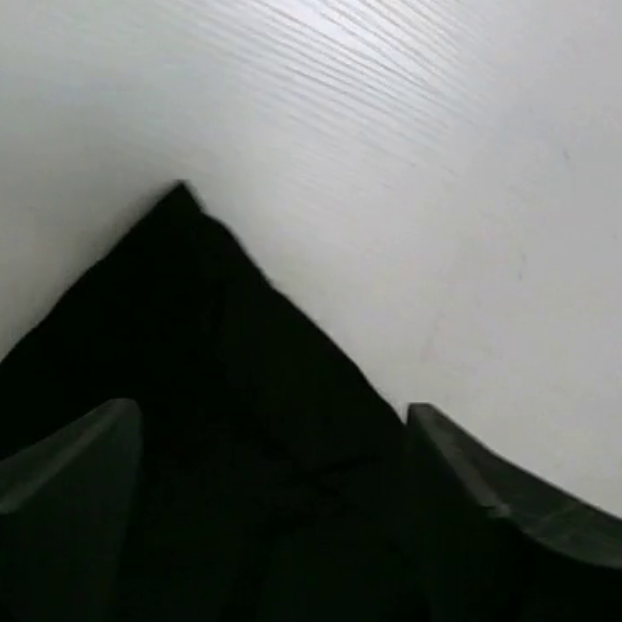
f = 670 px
The distance between the camera and the black cloth near (269, 621) comes out to 36 cm.
